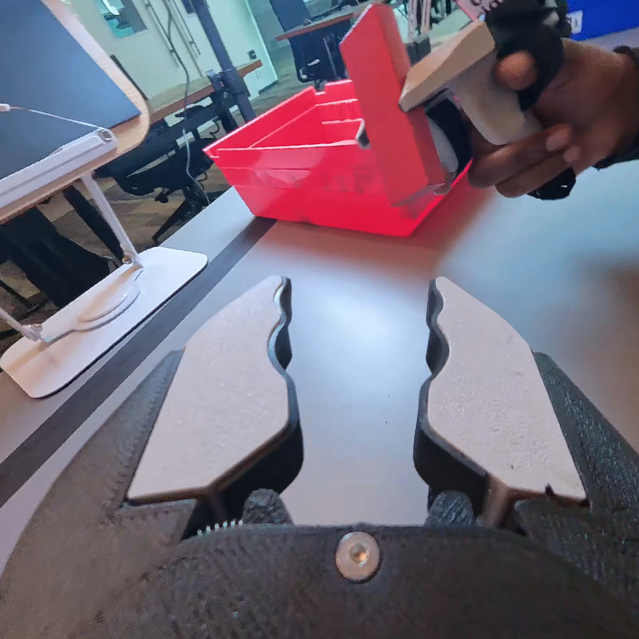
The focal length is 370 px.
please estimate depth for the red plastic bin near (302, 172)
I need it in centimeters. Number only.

38.0

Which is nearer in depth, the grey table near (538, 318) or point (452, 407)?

point (452, 407)

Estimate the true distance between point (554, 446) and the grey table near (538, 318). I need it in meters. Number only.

0.202

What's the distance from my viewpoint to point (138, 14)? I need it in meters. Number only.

4.312

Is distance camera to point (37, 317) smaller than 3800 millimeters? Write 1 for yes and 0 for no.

1

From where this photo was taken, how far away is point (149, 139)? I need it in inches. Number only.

74.4

